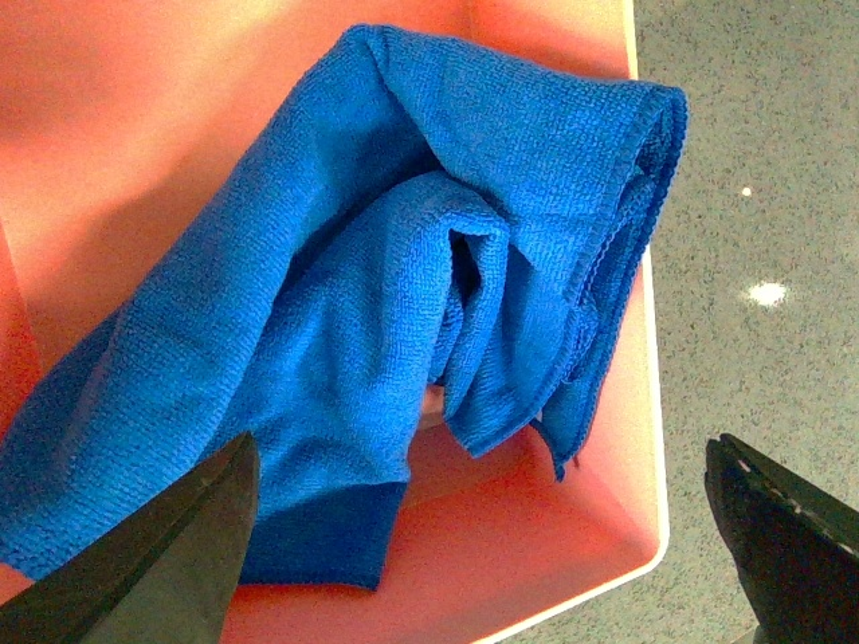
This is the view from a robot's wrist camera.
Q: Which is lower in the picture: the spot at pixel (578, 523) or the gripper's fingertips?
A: the spot at pixel (578, 523)
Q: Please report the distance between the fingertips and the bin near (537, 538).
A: ~15.2 cm
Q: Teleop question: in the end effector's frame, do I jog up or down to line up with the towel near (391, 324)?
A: down
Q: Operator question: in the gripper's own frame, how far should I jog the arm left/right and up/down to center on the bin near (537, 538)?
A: right 3.8 cm, down 12.5 cm
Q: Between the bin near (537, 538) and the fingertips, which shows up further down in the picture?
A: the bin near (537, 538)
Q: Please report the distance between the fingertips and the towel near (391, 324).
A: ~9.2 cm
